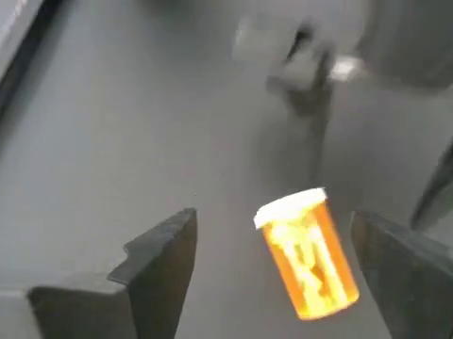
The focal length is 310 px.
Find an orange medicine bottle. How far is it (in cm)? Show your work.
Location: (293, 219)
Edges: (278, 265), (339, 244)
Apparent size = √((339 - 278)² + (265 - 244)²) = 65 px
Real size ≈ 3.8 cm
Depth = focal length × real size / apparent size = 310 × 3.8 / 65 = 18.1 cm
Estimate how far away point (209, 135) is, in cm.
24.8
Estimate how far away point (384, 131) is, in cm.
23.4
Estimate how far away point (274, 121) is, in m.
0.246
